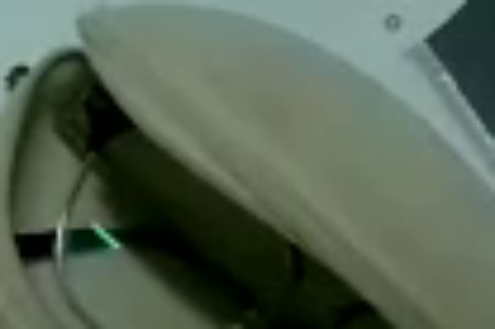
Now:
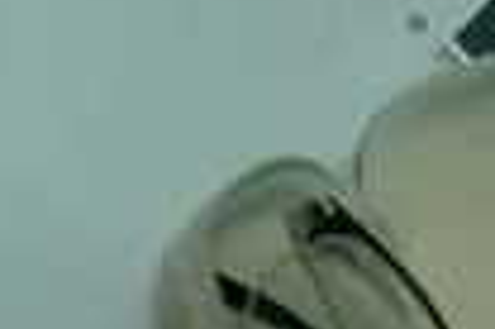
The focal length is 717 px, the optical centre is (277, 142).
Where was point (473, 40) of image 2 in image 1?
[443, 45]
